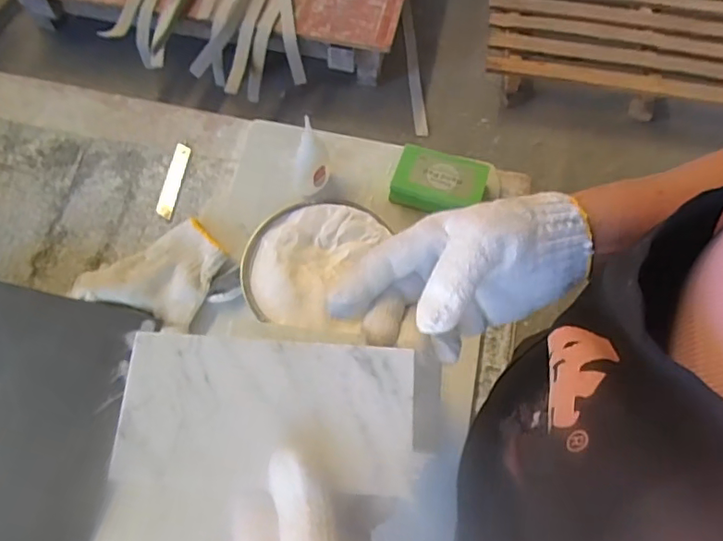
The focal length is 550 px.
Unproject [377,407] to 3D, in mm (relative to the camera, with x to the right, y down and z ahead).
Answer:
(9, 75, 300)

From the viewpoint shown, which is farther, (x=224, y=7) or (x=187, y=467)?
(x=224, y=7)

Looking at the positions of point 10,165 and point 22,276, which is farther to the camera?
point 10,165

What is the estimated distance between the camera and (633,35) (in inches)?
69.43

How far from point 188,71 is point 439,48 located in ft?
2.560

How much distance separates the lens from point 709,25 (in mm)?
1745

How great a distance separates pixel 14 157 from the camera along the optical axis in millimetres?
620

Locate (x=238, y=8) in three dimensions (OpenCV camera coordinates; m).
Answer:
(-0.374, -0.793, 1.669)

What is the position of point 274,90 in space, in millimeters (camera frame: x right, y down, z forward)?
(-275, -569, 1735)

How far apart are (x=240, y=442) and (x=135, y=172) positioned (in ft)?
1.407

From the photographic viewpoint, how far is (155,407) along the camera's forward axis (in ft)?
0.938

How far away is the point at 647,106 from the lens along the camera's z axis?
1663 millimetres

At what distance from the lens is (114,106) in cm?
66.3

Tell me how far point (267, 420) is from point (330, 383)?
0.038 m

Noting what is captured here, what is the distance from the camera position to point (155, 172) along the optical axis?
2.015ft

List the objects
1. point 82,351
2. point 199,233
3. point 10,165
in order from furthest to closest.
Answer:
point 10,165, point 199,233, point 82,351

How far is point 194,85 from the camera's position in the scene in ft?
5.487

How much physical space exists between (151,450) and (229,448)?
3.9 cm

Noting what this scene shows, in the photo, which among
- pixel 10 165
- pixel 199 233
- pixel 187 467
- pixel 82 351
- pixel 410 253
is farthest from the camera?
pixel 10 165

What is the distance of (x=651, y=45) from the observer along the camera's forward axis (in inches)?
68.19

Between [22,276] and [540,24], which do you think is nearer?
[22,276]

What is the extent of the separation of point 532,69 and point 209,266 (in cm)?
147.5

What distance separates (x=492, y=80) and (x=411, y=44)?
280 mm
